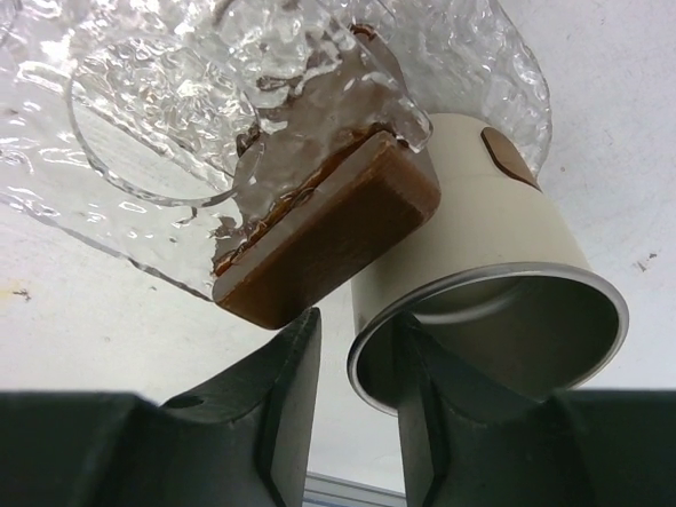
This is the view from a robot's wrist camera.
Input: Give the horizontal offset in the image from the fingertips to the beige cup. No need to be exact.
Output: right by 65 mm
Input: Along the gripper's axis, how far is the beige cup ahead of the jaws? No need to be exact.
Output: 9 mm
